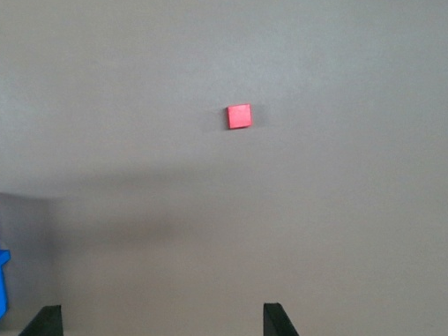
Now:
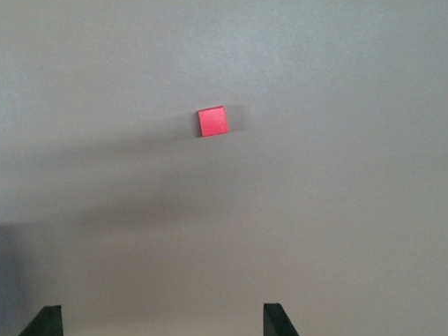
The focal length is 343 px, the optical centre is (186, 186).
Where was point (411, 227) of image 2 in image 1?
[407, 221]
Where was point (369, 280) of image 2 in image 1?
[368, 270]
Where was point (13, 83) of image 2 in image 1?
[70, 74]
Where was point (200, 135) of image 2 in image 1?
[227, 128]
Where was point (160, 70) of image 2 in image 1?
[197, 71]
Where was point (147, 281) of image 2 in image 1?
[169, 259]
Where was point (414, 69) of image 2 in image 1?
[412, 83]
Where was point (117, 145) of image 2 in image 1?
[154, 133]
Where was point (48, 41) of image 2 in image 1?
[104, 40]
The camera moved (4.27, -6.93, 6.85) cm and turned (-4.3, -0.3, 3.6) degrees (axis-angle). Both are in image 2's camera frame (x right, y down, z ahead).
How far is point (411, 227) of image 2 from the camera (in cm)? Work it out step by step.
In image 1: (407, 221)
Lens distortion: small
Corrected for the turn = (407, 221) rotated by (4.3, 0.3, -3.6) degrees = (410, 181)
Parallax in y = 181 − 227 = -46 px
Pixels from centre = 181 − 186 = -5 px
Depth = (focal length × move down − pixels from centre × move ahead) / parallax = (343 × (-6.93) − (-5) × 6.85) / (-46) = (-2376.99 − (-34.25)) / (-46) = -2342.74 / (-46) = 50.9 cm
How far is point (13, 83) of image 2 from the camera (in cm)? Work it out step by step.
In image 1: (70, 74)
Lens distortion: small
Corrected for the turn = (70, 74) rotated by (4.3, 0.3, -3.6) degrees = (61, 53)
Parallax in x = 61 − 13 = 48 px
Pixels from centre = 61 − 186 = -125 px
Depth = (focal length × move right − pixels from centre × move ahead) / parallax = (343 × 4.27 − (-125) × 6.85) / 48 = (1464.61 − (-856.25)) / 48 = 2320.86 / 48 = 48.4 cm
